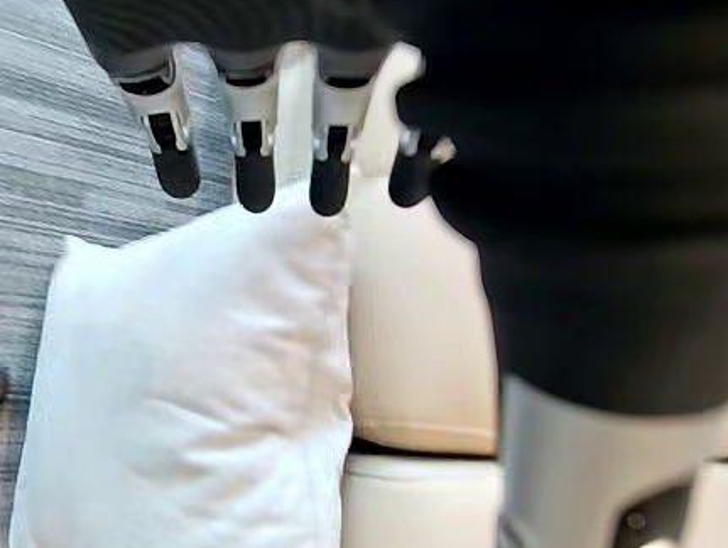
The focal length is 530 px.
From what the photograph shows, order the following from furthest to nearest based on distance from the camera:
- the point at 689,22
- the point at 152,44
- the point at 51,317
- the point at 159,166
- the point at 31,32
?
the point at 31,32 > the point at 51,317 > the point at 159,166 > the point at 152,44 > the point at 689,22

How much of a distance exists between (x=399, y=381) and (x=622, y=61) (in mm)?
357

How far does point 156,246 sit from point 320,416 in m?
0.195

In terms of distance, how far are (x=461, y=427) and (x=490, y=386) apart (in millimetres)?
40

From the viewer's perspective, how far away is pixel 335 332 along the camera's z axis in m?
0.387

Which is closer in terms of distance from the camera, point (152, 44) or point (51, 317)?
point (152, 44)

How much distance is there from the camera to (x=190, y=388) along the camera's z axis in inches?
14.01

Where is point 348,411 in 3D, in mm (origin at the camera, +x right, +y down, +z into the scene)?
(-13, 105, 396)

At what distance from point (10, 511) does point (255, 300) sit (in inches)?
15.70

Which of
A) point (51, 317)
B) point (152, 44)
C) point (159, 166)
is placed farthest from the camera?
point (51, 317)

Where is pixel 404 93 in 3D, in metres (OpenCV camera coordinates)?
(0.004, -0.021, 0.061)

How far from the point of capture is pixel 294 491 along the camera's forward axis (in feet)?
1.156

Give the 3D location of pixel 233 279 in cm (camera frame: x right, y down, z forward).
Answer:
(-9.3, 0.4, 36.4)

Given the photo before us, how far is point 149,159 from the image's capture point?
65.0cm

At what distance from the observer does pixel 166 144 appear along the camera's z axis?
15.2 centimetres

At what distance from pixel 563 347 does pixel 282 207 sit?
33.6 centimetres

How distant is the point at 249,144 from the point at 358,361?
262mm

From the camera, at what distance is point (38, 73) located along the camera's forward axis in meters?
0.596

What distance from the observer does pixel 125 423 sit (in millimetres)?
371

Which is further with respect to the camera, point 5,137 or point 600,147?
point 5,137

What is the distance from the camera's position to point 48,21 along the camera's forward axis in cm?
61.2

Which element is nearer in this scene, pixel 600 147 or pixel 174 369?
pixel 600 147

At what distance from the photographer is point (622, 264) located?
49 mm
